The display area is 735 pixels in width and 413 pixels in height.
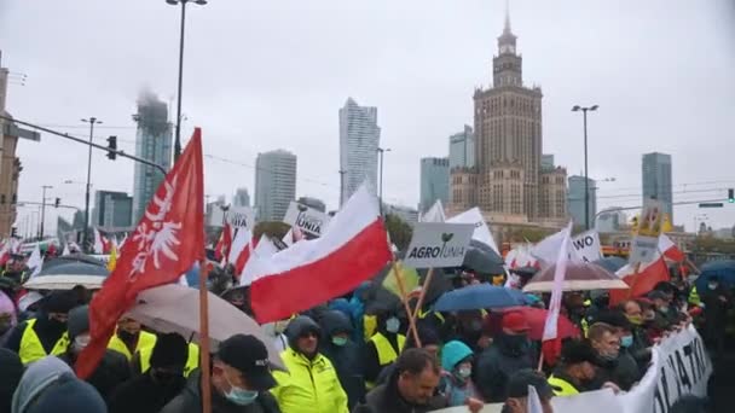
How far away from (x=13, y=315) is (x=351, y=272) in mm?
3234

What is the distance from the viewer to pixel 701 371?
23.9 feet

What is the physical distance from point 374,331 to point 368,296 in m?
1.02

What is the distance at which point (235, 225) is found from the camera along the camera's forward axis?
13008 millimetres

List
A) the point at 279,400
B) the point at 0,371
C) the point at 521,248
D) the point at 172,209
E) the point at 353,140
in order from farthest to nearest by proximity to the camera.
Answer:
the point at 353,140
the point at 521,248
the point at 279,400
the point at 172,209
the point at 0,371

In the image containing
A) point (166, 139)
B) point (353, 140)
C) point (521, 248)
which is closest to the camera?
point (521, 248)

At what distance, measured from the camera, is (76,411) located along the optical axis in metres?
2.39

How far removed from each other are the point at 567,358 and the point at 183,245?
258cm

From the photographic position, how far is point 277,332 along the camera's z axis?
6.39 meters

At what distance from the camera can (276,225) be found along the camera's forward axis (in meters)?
51.4

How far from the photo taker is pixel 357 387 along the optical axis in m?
5.84

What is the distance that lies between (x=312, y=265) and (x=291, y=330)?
0.60 metres

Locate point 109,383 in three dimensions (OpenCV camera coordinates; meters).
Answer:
(-1.58, 1.08, 4.32)

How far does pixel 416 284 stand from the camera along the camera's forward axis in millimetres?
7730

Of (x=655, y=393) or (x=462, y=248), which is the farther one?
(x=462, y=248)

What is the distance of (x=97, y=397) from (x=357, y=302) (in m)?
6.37

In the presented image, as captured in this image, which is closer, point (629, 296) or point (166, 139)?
point (629, 296)

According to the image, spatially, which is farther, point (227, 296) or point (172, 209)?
point (227, 296)

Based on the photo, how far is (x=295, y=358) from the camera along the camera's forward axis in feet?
15.5

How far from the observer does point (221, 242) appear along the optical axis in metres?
15.4

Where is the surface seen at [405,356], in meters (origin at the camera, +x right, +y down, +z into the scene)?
(0.20, 0.80, 3.74)

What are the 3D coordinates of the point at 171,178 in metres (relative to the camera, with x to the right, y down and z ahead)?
(-1.07, -0.15, 3.85)

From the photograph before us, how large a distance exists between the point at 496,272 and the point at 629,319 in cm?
330
